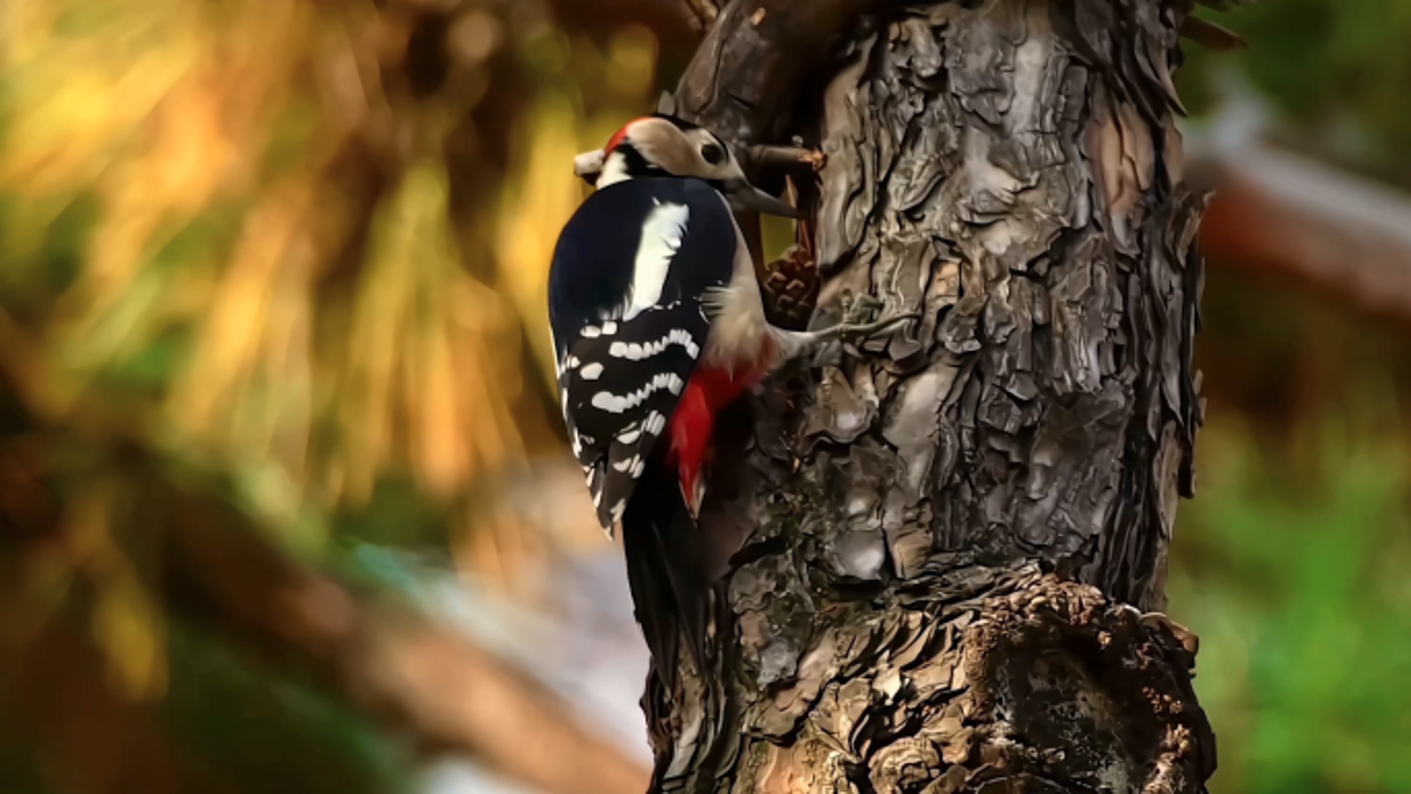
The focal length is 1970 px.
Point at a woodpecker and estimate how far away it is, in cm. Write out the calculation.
Location: (661, 351)
Endpoints: (669, 116), (669, 685)
Size in the image = 685 - 116 = 569 px
Real size ≈ 21.0 cm
Depth = focal length × real size / size in the image = 1970 × 21.0 / 569 = 72.7 cm
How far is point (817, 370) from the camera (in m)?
0.706
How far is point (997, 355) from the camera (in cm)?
68.8
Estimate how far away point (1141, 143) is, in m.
0.733
